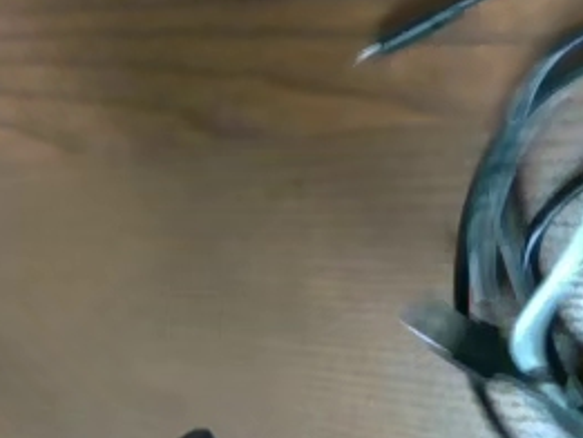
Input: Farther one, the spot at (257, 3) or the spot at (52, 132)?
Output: The spot at (52, 132)
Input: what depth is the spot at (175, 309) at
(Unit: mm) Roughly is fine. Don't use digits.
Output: Three hundred nineteen millimetres
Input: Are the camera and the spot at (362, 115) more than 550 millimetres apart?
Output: No
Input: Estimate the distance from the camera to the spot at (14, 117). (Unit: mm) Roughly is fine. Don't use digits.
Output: Three hundred forty-eight millimetres
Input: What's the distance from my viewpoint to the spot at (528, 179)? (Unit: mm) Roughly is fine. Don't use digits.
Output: One hundred ninety-nine millimetres
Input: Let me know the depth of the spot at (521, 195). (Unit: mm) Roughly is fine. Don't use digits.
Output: Two hundred one millimetres
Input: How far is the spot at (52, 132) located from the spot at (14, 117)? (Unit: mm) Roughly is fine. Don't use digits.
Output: Twenty-five millimetres
